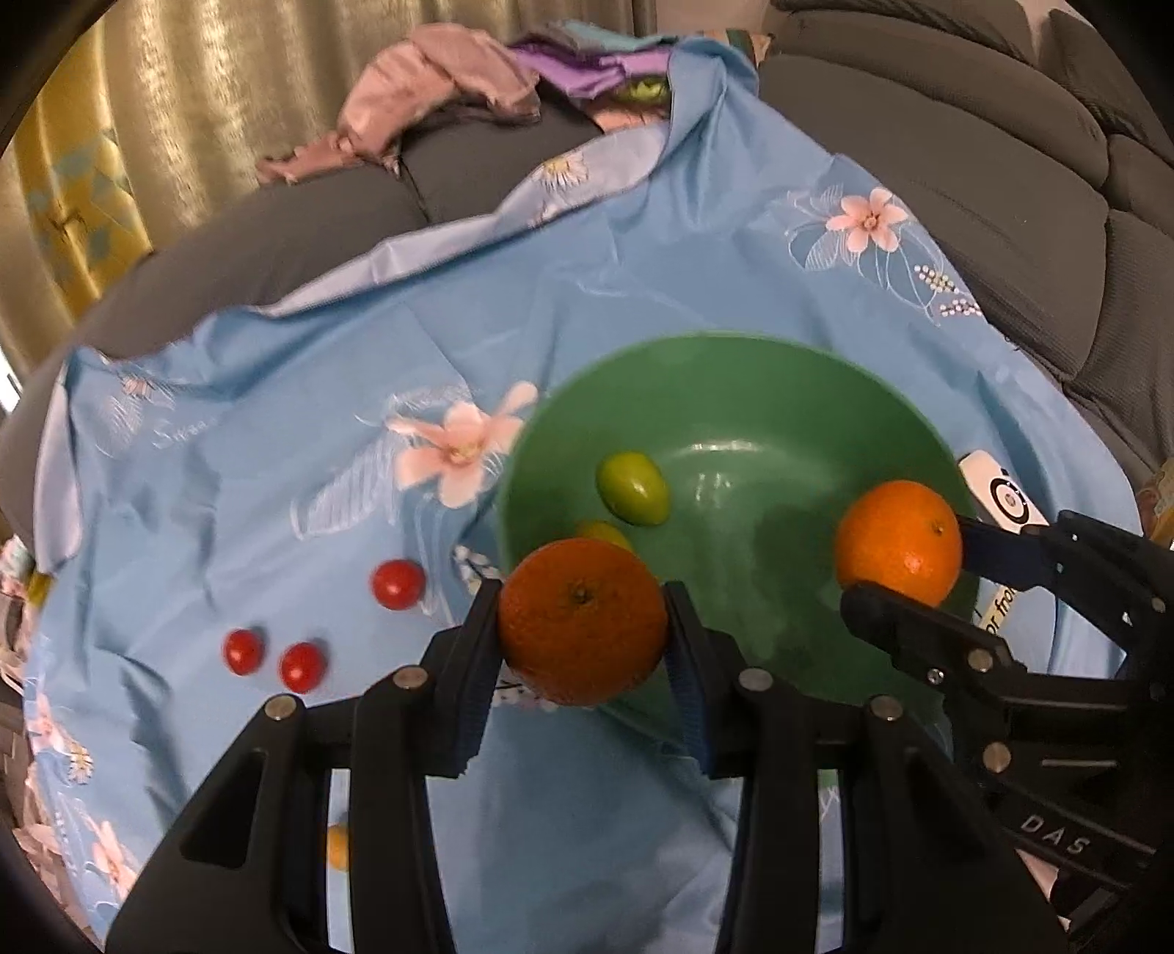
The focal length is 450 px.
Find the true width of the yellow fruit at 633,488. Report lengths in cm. 3.4
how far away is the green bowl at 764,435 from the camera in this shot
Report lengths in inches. 9.9
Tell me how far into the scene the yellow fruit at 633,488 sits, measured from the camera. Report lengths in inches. 9.1
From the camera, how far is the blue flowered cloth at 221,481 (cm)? 29.6
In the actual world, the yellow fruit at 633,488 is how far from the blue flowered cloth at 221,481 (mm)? 349
